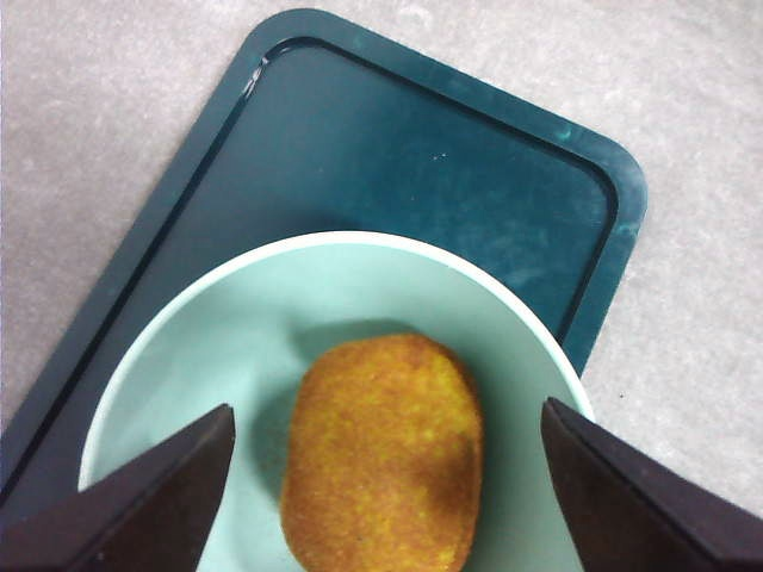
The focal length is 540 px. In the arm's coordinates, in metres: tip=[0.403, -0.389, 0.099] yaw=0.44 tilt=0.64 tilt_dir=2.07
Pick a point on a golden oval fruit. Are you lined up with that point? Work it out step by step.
Golden oval fruit: pixel (384, 454)
Spot straight below the gripper: (398, 420)
Gap right in the image ≈ -0.003 m
Gap up in the image ≈ -0.009 m
Image right, in the arm's axes = (cos(yaw), sin(yaw)) = (cos(0.44), sin(0.44)) = (0.905, 0.426)
Image up, in the arm's axes = (-sin(yaw), cos(yaw)) = (-0.426, 0.905)
Move = gap right × image right + gap up × image up = -0.003 × (0.905, 0.426) + (-0.009) × (-0.426, 0.905) = (0.001, -0.009) m
Goal = tip + move = (0.403, -0.389) + (0.001, -0.009) = (0.404, -0.398) m
Distance to move = √(0.001² + (-0.009)²) = 0.009 m
Lined up (within 0.02 m)? 0.009 < 0.02, so yes
